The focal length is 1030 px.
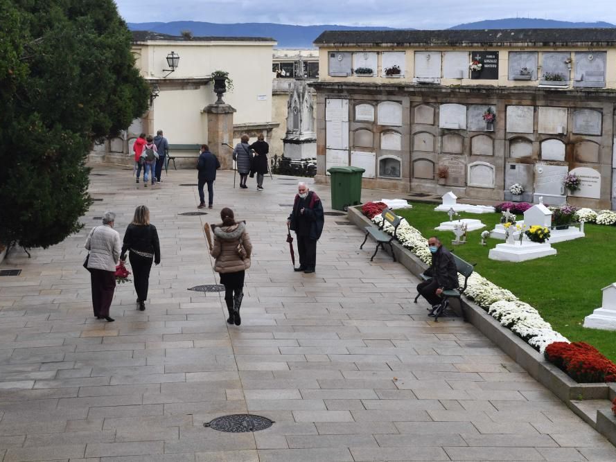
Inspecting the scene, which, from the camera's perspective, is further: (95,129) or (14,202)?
(95,129)

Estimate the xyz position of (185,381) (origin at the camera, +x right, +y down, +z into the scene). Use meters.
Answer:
(-1.47, 1.80, 12.37)

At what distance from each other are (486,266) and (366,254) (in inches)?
120

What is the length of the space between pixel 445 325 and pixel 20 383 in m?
6.52

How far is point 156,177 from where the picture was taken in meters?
32.3

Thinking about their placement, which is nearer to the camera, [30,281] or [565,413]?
[565,413]

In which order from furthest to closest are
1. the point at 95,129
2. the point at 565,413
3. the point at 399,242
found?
the point at 95,129 > the point at 399,242 > the point at 565,413

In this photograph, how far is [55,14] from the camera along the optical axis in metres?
24.2

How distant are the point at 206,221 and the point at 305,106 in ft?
63.5

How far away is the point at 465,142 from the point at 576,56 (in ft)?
13.8

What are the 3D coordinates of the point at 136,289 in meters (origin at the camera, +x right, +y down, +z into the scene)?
(-2.68, 0.91, 16.17)

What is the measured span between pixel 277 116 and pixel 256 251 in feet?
118

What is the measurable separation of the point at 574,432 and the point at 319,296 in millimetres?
7075

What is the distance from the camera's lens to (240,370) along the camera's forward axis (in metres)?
12.9

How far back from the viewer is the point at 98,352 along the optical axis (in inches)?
539

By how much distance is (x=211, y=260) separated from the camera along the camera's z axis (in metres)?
20.2

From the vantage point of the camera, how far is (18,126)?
460 inches

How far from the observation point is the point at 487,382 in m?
12.8

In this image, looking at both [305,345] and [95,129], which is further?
[95,129]

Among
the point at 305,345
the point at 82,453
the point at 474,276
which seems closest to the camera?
the point at 82,453

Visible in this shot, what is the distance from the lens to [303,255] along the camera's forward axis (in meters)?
19.2

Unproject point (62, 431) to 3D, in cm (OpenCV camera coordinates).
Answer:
(-251, 205, 1056)

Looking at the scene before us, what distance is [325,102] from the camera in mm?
32531
